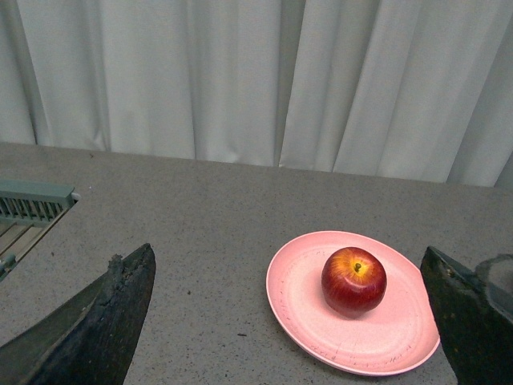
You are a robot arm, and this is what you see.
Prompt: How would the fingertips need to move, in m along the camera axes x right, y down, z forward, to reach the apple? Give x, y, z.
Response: [0.107, 0.079, 0.281]

